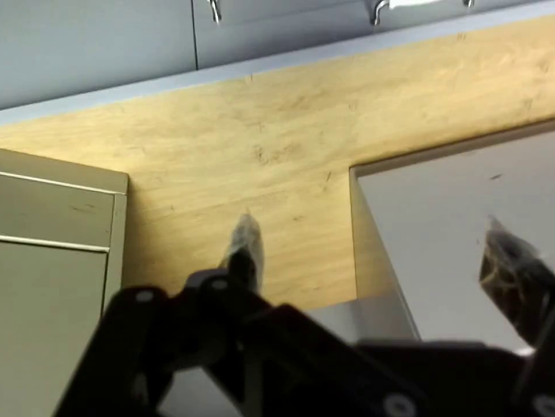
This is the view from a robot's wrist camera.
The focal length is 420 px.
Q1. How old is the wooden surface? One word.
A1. Unknown

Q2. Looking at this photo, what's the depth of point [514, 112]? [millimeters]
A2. 552

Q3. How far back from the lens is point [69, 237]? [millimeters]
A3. 469

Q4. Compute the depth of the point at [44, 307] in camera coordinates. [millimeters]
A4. 416

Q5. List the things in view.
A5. Gripper, wood-look surface, grey panels, metal handles, box-like furniture

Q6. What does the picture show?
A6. A dark gripper is held over a light wood-look surface, with grey panels with metal handles at the top and box-like furniture on either side.

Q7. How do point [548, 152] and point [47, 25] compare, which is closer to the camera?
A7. point [47, 25]

